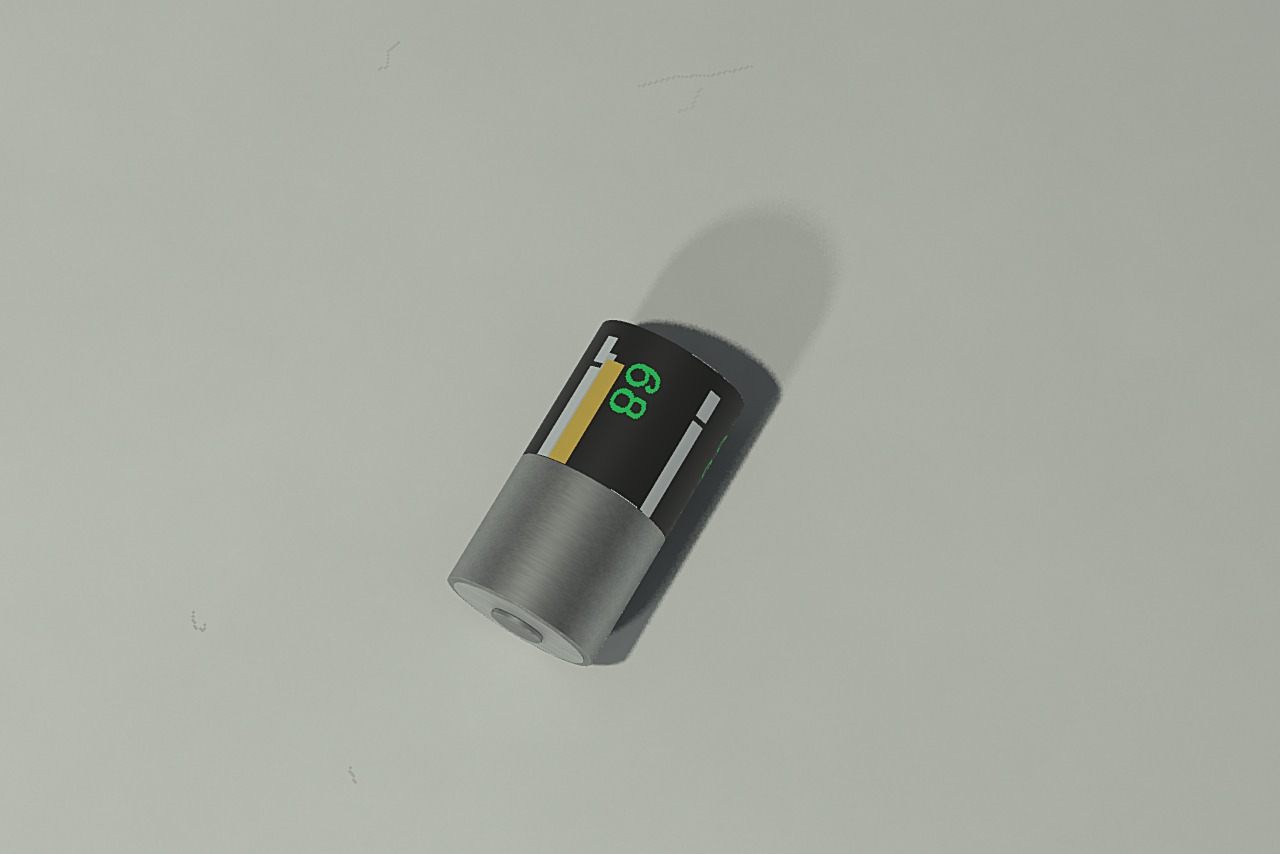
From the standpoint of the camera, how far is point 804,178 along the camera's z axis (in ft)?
2.742

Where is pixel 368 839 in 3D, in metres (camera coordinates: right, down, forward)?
(-0.054, 0.082, 0.801)

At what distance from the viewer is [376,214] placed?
32.81 inches

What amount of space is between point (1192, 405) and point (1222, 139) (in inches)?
2.27

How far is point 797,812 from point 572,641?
60mm

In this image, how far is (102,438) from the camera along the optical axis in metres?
0.821

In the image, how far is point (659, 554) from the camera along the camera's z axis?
2.676 ft

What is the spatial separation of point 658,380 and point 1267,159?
14.2cm

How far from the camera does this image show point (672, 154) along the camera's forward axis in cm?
83.7

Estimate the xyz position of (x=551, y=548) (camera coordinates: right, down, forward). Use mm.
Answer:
(-17, 23, 782)

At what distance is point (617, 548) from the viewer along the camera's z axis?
2.579 ft

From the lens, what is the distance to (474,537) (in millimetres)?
794

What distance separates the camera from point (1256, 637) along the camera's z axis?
812mm

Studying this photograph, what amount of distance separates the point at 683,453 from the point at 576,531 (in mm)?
27

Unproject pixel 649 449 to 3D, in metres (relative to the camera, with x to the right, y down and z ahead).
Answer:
(0.002, 0.004, 0.789)

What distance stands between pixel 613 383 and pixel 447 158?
7.4 cm

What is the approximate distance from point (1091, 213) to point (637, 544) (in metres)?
0.123

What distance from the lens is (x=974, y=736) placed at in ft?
2.647
